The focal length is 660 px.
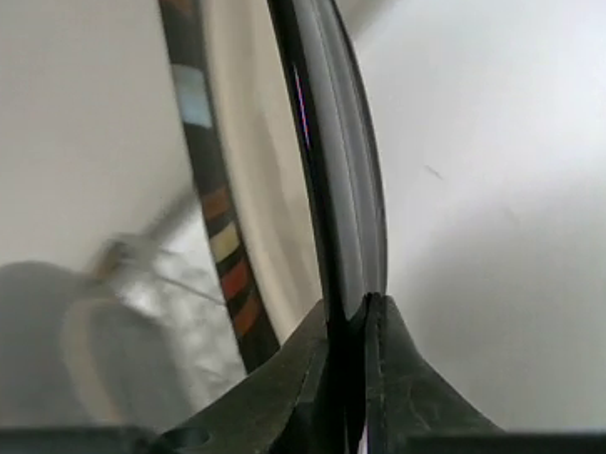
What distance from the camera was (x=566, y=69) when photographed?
0.37 metres

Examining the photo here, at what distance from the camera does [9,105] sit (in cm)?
54.6

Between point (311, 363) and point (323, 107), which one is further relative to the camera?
point (323, 107)

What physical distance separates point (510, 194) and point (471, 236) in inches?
1.30

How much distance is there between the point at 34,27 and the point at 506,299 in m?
0.39

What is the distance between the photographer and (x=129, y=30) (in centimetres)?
52.3

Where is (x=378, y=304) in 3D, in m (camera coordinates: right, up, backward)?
(0.016, -0.016, -0.137)

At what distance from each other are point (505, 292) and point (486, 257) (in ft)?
0.08

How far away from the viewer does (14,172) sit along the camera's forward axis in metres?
0.59

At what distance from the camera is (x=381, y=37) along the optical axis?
50.8cm

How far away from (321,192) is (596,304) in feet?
0.81

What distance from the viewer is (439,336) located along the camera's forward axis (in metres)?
0.37

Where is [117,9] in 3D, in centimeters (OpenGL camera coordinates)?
(-13.6, 16.2, -50.8)

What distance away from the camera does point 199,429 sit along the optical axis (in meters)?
0.08

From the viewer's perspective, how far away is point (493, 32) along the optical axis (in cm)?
42.5

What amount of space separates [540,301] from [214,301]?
0.30 metres

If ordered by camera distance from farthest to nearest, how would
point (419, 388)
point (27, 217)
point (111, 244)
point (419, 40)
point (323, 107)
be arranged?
point (111, 244), point (27, 217), point (419, 40), point (323, 107), point (419, 388)

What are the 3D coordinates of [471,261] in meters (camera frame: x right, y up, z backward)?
(0.098, -0.020, -0.376)

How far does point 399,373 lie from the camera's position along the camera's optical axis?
98 mm

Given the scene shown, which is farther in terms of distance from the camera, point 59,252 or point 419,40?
point 59,252

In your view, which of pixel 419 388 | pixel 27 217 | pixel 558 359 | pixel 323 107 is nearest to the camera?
pixel 419 388

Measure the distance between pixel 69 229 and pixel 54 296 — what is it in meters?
0.32

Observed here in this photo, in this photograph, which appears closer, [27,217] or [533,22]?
[533,22]
